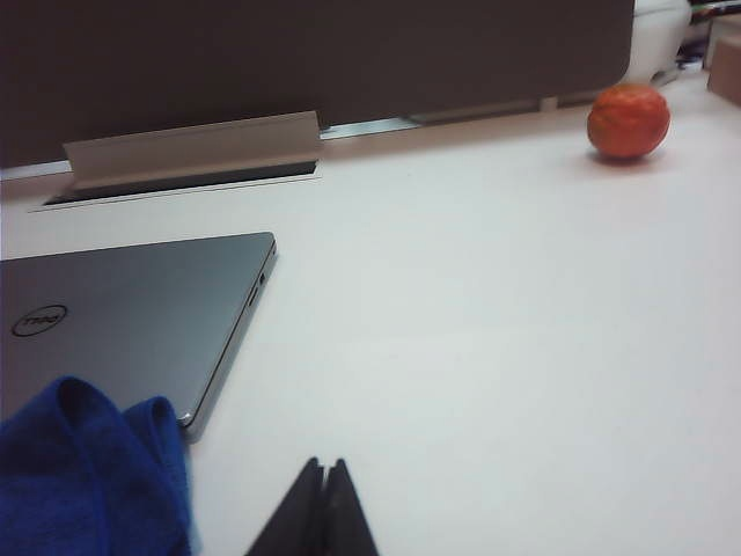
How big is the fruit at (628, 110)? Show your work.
Real span: about 7.2 cm
Endpoints: (628, 83), (628, 158)
Apparent span = 158 - 83 = 75 px
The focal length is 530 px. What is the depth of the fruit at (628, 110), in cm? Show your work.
Depth = focal length * real span / apparent span = 530 * 7.2 / 75 = 50.9 cm
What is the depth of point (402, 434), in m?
0.283
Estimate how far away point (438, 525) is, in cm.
23.7
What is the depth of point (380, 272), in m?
0.431
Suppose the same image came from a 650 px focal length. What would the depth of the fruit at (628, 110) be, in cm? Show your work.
Depth = focal length * real span / apparent span = 650 * 7.2 / 75 = 62.4 cm
